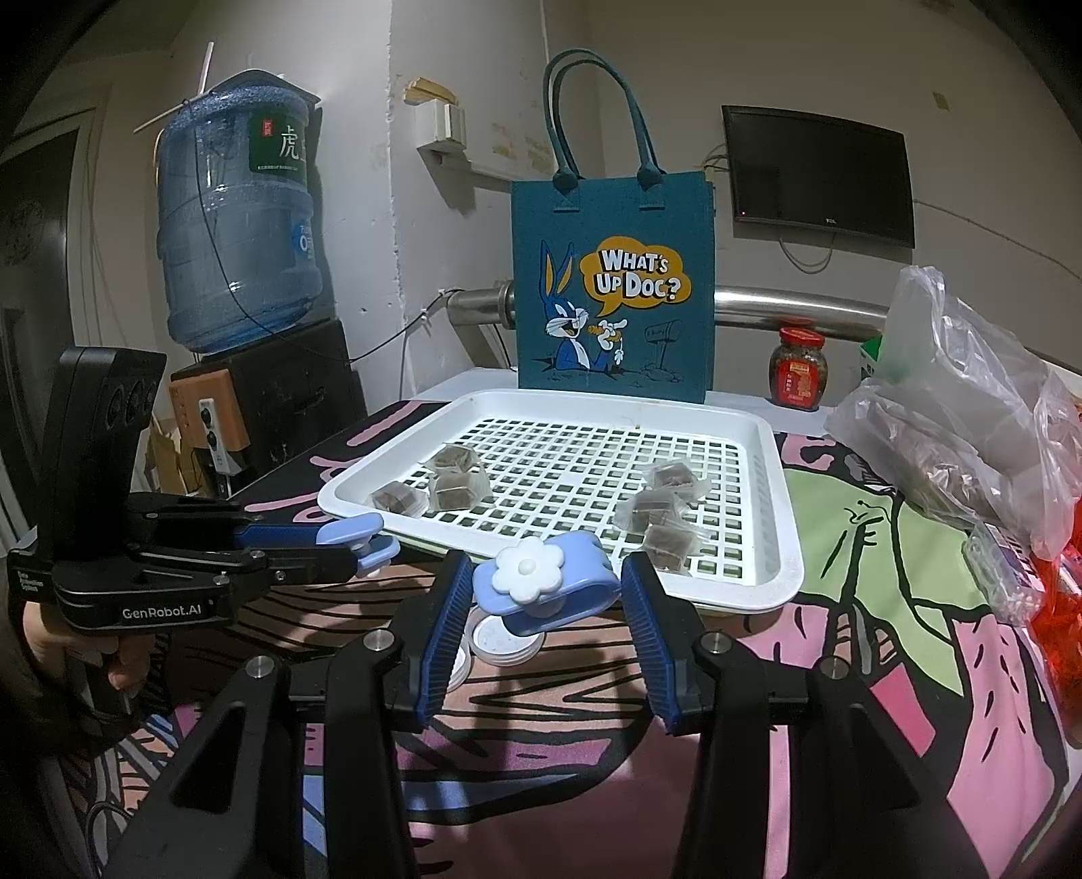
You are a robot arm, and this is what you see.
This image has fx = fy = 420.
Dragging a cursor across the photo from the left edge to the right edge, which would it pass first, the red-lidded jar at <798, 364> or the flower-topped blue clip at <539, 584>?
The flower-topped blue clip

If I want to set a napkin beside the flower-topped blue clip at <539, 584> on the side facing the red-lidded jar at <798, 364>, which side of the flower-topped blue clip at <539, 584> is that in the image, left or right?
Right

Two boxes are each made to snugly fit one item, the red-lidded jar at <798, 364> or the flower-topped blue clip at <539, 584>. Which box is made for the red-lidded jar at <798, 364>, the smaller box or the bigger box?
The bigger box

